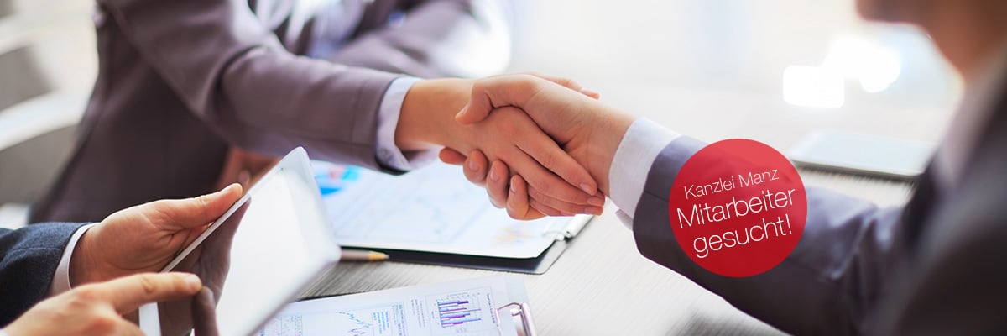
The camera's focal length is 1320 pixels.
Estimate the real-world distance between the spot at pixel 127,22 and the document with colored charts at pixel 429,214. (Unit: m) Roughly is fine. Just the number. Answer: 0.4
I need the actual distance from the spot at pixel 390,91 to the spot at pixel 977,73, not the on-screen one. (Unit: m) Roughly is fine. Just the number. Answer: 0.6
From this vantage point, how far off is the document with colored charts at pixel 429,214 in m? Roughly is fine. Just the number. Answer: 1.2
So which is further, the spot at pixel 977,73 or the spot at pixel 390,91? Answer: spot at pixel 390,91
